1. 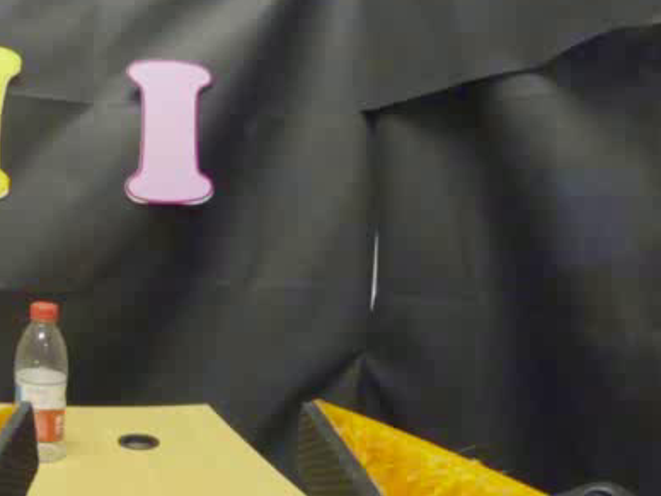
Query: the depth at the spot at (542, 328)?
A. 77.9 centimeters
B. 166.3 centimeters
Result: A
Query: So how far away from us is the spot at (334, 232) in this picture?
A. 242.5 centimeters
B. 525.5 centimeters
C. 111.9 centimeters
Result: C
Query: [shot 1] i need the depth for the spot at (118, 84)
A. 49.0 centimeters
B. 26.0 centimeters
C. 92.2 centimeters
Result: C
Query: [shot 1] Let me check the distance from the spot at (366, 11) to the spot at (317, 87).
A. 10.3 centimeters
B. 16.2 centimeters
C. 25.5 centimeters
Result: C
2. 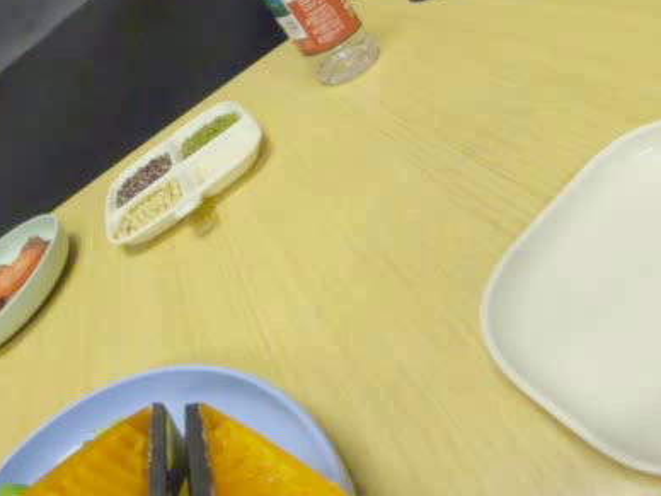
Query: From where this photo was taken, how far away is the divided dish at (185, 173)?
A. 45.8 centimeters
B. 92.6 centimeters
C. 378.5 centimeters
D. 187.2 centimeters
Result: A
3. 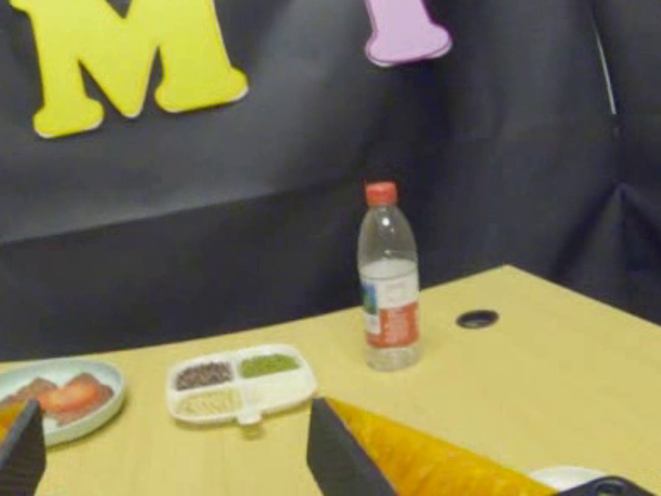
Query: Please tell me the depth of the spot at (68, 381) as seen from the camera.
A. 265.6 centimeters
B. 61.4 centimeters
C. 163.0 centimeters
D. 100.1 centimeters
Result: B
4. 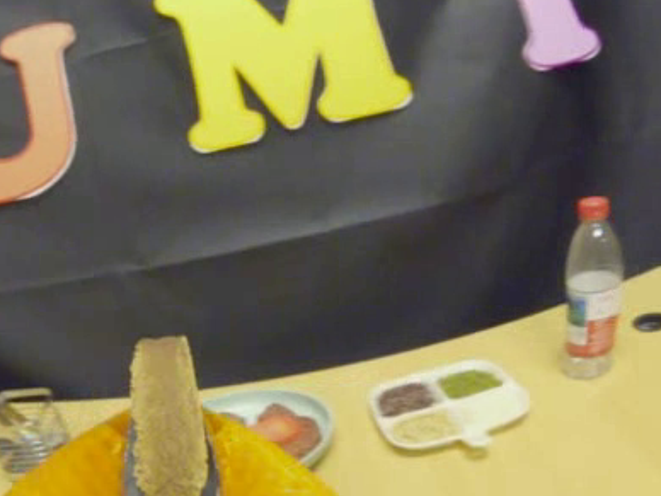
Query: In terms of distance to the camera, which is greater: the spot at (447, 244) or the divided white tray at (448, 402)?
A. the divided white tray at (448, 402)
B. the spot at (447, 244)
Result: B
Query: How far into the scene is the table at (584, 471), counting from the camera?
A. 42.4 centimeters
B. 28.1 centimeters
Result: A
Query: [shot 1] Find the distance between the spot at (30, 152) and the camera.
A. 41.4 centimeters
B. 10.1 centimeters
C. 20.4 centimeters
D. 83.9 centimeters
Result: D
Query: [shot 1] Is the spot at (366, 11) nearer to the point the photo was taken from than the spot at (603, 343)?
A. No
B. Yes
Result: A
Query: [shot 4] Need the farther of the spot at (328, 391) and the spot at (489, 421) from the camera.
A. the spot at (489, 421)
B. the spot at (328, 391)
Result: B
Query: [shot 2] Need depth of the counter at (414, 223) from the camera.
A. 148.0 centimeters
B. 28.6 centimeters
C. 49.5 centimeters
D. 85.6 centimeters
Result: B
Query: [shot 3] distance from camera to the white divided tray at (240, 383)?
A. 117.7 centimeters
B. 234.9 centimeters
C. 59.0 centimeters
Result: C
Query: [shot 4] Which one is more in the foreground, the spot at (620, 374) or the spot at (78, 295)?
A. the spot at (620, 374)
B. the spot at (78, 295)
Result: A
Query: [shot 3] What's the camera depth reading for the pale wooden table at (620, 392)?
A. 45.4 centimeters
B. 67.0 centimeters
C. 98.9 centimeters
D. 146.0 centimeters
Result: A
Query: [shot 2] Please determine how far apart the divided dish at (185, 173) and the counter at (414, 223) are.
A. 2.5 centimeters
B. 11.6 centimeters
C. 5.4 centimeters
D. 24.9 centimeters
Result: D
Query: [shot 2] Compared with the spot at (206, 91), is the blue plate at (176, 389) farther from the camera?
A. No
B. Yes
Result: A
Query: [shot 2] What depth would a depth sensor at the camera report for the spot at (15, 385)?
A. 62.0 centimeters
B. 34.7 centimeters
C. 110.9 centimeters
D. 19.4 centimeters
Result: B
